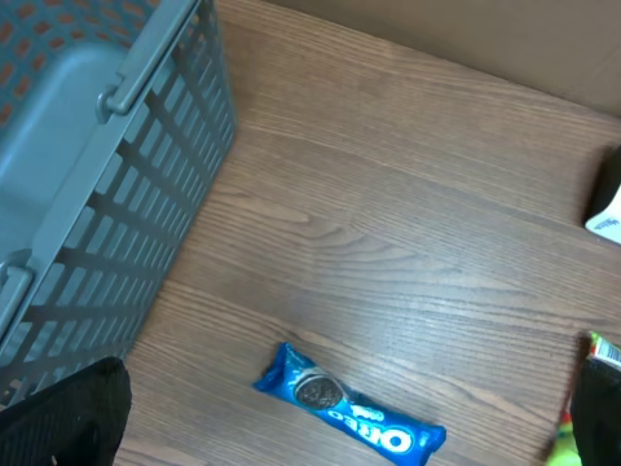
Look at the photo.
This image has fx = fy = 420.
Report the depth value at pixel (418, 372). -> Approx. 45.2cm
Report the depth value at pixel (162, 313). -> Approx. 47.6cm
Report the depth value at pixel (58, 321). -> Approx. 27.5cm
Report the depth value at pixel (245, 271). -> Approx. 48.2cm
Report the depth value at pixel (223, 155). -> Approx. 47.4cm
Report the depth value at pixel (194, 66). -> Approx. 31.1cm
